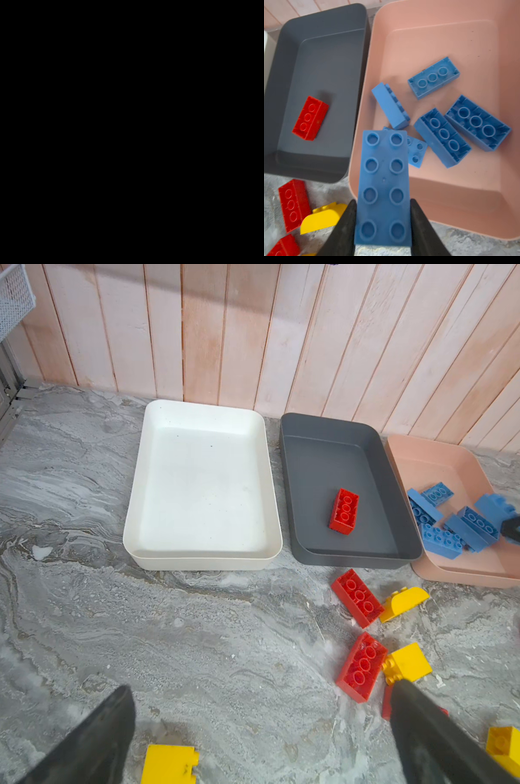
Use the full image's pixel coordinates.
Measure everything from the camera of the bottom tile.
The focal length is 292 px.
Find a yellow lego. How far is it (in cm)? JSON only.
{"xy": [168, 763], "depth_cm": 23.9}
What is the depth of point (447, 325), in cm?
49.7
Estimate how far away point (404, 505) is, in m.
0.446
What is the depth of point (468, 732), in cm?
33.0
